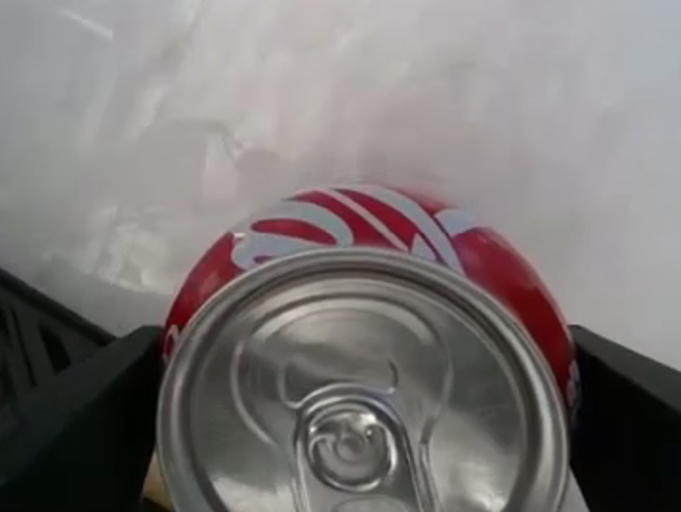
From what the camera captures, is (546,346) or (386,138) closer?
(546,346)

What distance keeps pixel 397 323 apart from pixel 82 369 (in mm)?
44

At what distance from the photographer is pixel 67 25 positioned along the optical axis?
19.1 centimetres

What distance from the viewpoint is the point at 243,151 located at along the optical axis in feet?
0.643

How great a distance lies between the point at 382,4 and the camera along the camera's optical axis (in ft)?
0.601

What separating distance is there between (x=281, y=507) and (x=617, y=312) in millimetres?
153

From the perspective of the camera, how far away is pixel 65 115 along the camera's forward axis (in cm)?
19.8

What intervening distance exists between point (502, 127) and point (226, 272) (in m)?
0.131

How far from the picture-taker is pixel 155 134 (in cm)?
19.7

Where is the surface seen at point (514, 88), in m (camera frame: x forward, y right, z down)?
(0.186, 0.050, -0.049)

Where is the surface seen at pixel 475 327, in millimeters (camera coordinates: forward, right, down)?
(78, 16, 9)

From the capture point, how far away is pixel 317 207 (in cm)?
8.8

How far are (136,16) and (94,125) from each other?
0.038m

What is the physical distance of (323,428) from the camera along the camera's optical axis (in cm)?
7.6

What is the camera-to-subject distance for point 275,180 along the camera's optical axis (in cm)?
19.7

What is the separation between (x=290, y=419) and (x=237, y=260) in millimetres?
21

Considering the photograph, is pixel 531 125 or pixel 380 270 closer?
pixel 380 270

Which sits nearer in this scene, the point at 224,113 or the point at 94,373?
the point at 94,373

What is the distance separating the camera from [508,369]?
3.08 inches

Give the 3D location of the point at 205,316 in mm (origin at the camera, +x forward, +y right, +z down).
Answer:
(78, -17, 8)

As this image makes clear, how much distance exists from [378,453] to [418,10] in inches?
5.69
